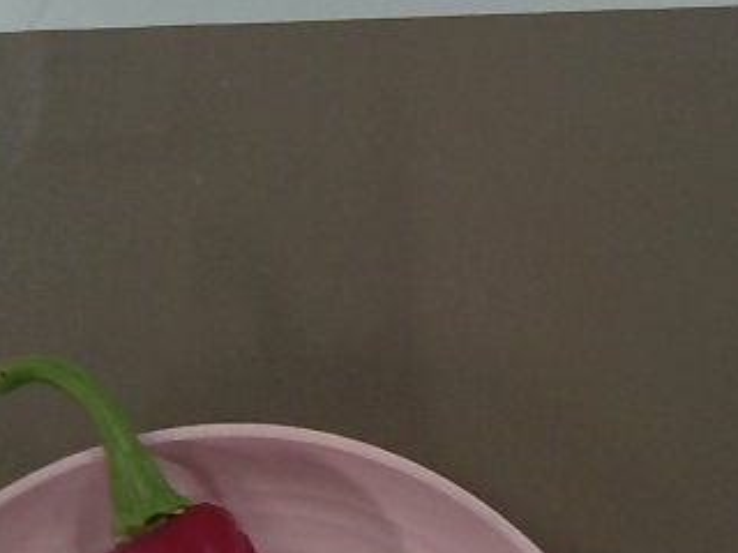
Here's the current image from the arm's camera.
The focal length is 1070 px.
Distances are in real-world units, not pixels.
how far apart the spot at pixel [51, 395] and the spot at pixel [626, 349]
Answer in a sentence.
The direct distance between the spot at pixel [51, 395] and the spot at pixel [626, 349] works out to 5.9 inches.
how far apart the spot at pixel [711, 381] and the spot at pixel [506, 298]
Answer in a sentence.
The direct distance between the spot at pixel [711, 381] and the spot at pixel [506, 298] works out to 2.2 inches.
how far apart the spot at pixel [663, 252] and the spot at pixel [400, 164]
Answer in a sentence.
The direct distance between the spot at pixel [663, 252] and the spot at pixel [400, 164] works out to 2.9 inches.
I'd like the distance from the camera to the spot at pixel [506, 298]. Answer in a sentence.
The photo places the spot at pixel [506, 298] at a depth of 10.8 inches.
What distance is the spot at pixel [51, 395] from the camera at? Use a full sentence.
The distance from the camera to the spot at pixel [51, 395] comes out to 11.3 inches.
